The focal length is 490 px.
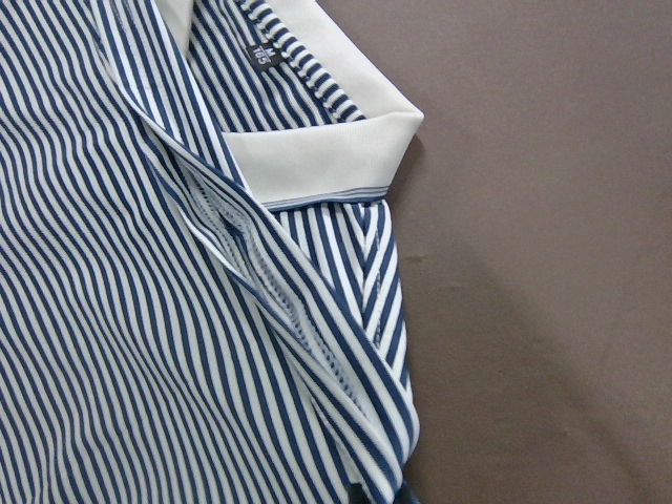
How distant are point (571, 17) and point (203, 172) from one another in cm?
18.0

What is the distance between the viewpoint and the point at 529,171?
21.3 cm

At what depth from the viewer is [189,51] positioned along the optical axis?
0.25 meters

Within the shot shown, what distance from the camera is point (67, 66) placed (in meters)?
0.25

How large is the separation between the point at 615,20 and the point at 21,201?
29.3 cm

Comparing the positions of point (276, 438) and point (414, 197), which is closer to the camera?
point (276, 438)

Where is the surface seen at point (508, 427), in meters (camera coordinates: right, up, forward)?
(0.070, -0.073, 0.199)

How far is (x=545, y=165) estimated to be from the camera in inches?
8.34

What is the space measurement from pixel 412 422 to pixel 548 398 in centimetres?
5.9

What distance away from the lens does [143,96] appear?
0.756ft

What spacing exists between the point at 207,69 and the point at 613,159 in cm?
19.3

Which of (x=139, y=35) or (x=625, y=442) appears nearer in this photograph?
(x=625, y=442)

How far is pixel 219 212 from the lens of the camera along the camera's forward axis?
0.22 meters

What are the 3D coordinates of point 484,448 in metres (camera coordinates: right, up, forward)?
(0.061, -0.082, 0.200)

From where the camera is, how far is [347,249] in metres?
0.21

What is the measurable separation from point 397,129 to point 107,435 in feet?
0.62

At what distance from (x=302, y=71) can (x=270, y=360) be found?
0.13 meters

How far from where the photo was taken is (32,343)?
0.765 feet

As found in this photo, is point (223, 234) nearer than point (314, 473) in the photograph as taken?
No

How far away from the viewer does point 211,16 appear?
24.5cm

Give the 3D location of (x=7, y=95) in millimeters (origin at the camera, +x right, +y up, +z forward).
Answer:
(-174, 82, 255)
